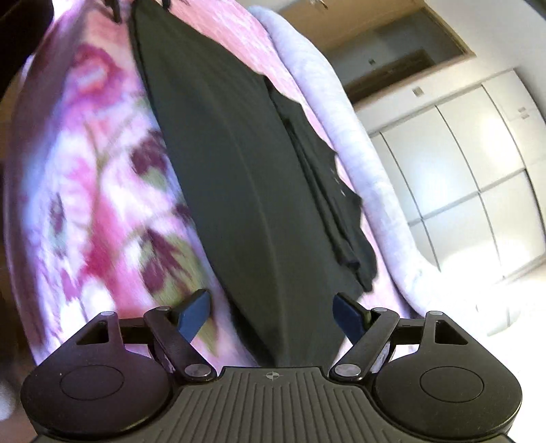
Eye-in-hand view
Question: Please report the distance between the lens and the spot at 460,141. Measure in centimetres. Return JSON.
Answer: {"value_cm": 156.6}

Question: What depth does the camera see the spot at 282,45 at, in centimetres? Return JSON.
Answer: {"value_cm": 81.4}

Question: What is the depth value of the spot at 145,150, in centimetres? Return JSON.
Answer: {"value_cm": 14.7}

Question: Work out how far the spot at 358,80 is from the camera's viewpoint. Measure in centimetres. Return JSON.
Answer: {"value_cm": 248.3}

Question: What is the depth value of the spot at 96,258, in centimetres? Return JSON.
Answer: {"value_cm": 9.9}

